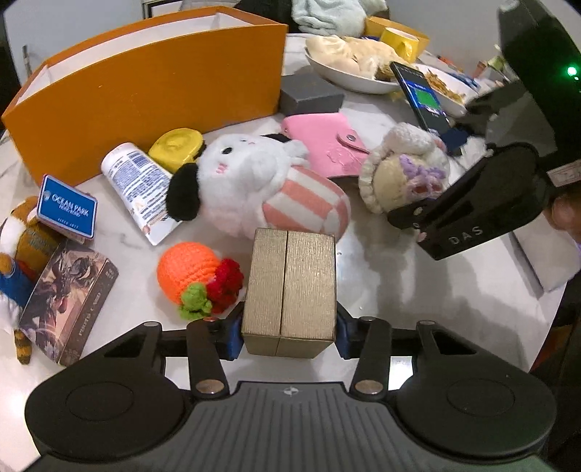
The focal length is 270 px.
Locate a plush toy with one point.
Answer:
(254, 182)

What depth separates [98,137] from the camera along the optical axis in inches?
6.91

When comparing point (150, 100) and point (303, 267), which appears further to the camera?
point (150, 100)

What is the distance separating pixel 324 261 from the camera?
0.409 feet

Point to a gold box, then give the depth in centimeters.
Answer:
(291, 291), 11.7 centimeters

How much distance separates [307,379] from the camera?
0.148m

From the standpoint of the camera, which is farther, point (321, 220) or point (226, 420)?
point (321, 220)

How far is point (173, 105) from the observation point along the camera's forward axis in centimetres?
19.1

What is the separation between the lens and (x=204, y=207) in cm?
14.9

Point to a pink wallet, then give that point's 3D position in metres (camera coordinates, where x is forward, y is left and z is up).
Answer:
(327, 142), at (0.227, -0.032, 0.091)

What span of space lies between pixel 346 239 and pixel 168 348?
0.501 feet

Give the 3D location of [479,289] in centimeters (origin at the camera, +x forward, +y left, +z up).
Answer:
(19.3, -16.3, -3.8)

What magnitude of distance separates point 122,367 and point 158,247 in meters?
0.133

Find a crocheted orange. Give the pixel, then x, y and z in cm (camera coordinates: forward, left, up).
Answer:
[189, 269], at (14.1, 5.5, -1.3)

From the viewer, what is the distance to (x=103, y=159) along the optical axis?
0.195 metres

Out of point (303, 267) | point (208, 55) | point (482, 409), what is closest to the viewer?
point (482, 409)

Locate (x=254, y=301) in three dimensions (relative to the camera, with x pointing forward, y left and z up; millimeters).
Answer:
(113, 16, -24)

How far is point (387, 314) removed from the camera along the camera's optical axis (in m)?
0.176

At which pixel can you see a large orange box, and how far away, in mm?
(145, 94), 170 mm

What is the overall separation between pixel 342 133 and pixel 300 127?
39 millimetres

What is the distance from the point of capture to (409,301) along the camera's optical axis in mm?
183

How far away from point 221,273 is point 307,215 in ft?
0.183
